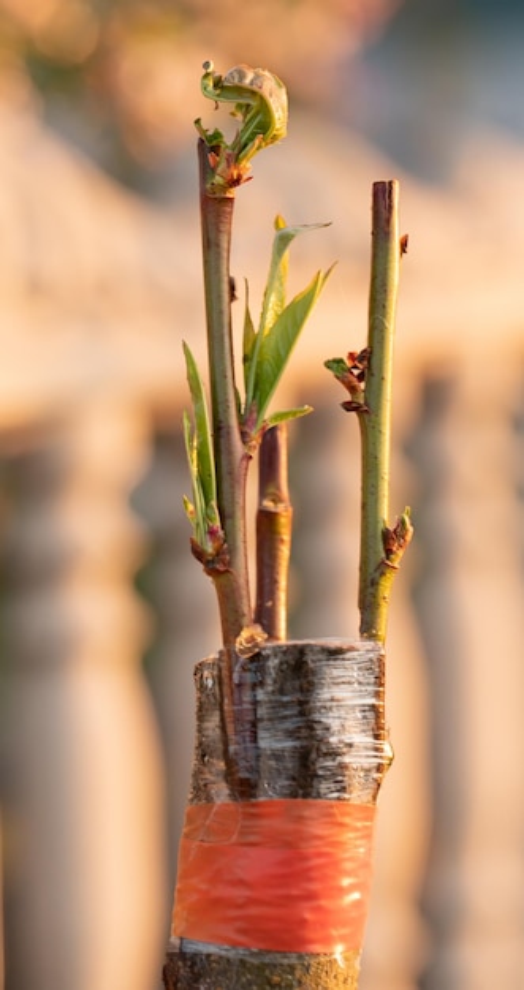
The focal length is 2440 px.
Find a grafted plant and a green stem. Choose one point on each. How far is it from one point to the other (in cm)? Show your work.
Grafted plant: pixel (273, 682), depth ~ 56.5 cm
Green stem: pixel (227, 400), depth ~ 56.6 cm
Gap in the image plane ~ 6.6 cm
Depth gap = 56.6 - 56.5 = 0.1 cm
Total distance = sqrt(gap in the image plane**2 + depth gap**2) = sqrt(6.6**2 + 0.1**2) = 6.6 cm
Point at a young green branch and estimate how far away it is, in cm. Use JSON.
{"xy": [377, 418], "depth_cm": 57.2}
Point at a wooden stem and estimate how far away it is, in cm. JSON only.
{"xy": [273, 533], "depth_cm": 62.8}
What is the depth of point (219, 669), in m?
0.571
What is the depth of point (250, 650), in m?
0.566
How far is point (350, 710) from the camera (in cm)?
56.5
